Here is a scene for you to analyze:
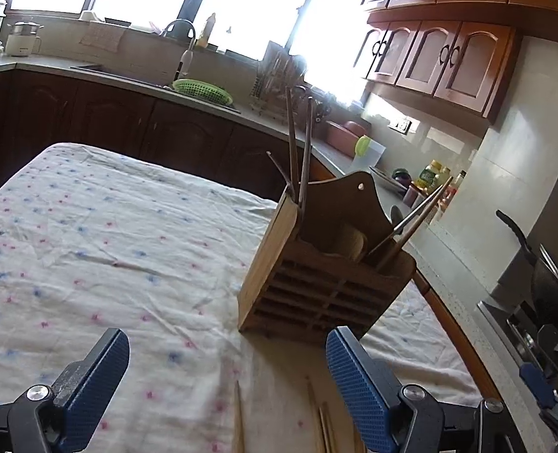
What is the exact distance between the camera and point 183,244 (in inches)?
14.86

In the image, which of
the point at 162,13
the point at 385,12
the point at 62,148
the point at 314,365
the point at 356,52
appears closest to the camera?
the point at 314,365

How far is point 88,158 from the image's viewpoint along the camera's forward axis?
45.6 centimetres

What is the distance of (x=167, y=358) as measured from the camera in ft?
0.745

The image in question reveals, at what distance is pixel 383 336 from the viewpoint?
1.334 feet

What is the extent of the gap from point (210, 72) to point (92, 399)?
1.786m

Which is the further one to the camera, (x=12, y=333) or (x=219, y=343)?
(x=219, y=343)

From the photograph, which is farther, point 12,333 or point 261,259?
point 261,259

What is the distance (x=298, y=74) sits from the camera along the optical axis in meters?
1.532

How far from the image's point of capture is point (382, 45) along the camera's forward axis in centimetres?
147.7

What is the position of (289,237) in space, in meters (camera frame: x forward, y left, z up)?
(0.253, -0.008, -0.009)

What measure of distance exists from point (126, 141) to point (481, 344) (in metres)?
1.367

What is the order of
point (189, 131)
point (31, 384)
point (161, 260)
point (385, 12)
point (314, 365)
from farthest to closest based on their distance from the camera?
point (385, 12) → point (189, 131) → point (161, 260) → point (314, 365) → point (31, 384)

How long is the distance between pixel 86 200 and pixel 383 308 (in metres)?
0.391

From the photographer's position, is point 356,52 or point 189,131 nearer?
point 189,131

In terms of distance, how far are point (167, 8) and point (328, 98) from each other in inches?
44.56

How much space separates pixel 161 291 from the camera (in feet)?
0.952

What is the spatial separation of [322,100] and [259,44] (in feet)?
1.834

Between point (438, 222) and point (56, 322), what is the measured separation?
1.118m

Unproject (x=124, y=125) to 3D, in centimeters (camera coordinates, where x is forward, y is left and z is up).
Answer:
(113.0, 62.5, 43.7)

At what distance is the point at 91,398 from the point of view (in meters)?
0.066

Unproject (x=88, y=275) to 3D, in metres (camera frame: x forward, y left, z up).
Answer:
(0.256, 0.182, -0.046)

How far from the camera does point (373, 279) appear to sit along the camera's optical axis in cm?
28.7
